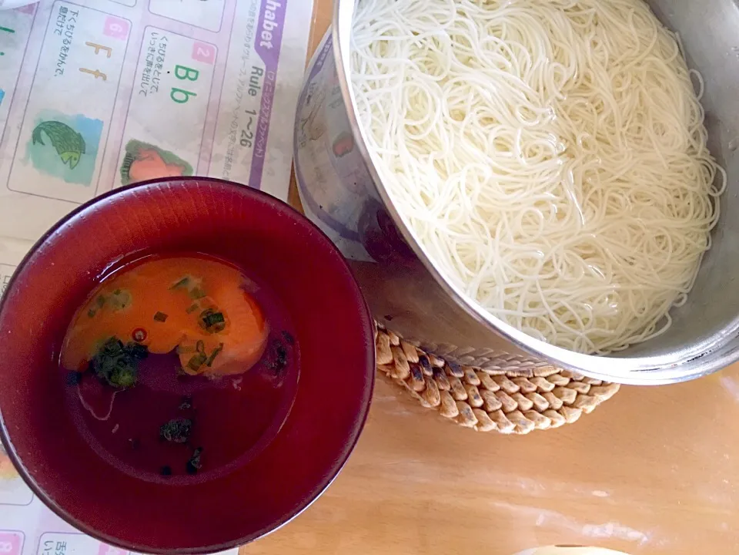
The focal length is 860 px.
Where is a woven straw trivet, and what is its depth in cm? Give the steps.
Pixel: (491, 388)
Opposite edges: (378, 368), (609, 398)
Span in the image = √((609 − 378)² + (398 − 368)²) = 233 px
Physical span ≈ 9.5 cm
Distance = focal length × physical span ÷ span in the image = 860 × 9.5 ÷ 233 = 35.1 cm
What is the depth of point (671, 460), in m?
0.37
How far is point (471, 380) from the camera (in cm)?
34.9
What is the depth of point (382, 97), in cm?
33.9
